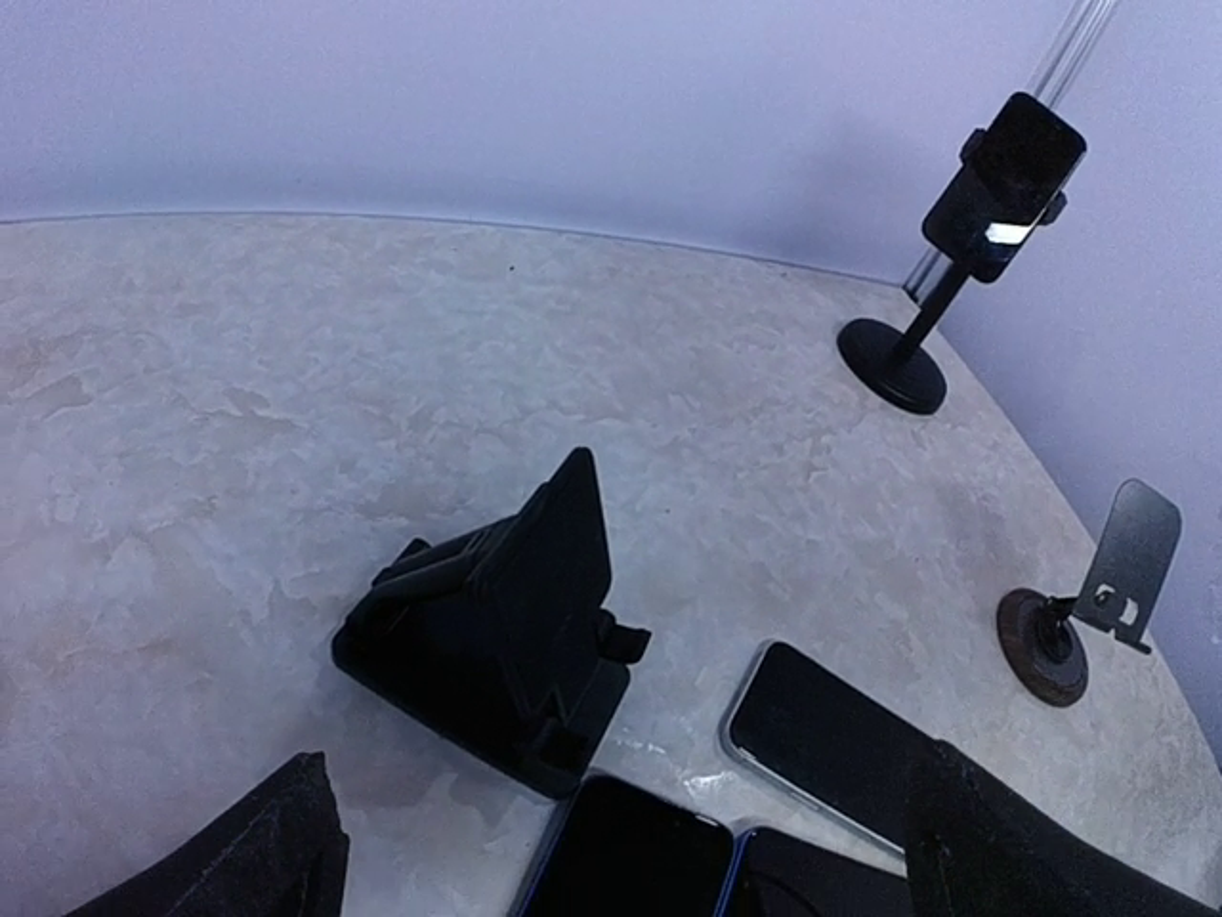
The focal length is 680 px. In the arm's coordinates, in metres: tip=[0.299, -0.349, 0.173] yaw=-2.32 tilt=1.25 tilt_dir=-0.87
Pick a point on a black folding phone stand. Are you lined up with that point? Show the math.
Black folding phone stand: at (447, 658)
Going straight down, the gripper lands at: (463, 902)
Error right in the image ~ -0.016 m
Error up in the image ~ 0.098 m
Image right, in the arm's axes = (cos(yaw), sin(yaw)) = (cos(-2.32), sin(-2.32)) = (-0.681, -0.732)
Image up, in the arm's axes = (-sin(yaw), cos(yaw)) = (0.732, -0.681)
Move = error right * image right + error up * image up = -0.016 * (-0.681, -0.732) + 0.098 * (0.732, -0.681) = (0.083, -0.055) m
New position = tip + move = (0.299, -0.349) + (0.083, -0.055) = (0.382, -0.404) m
Length of the move = sqrt(0.083**2 + (-0.055)**2) = 0.100 m
Lined up (within 0.02 m)? 0.100 >= 0.02, so no
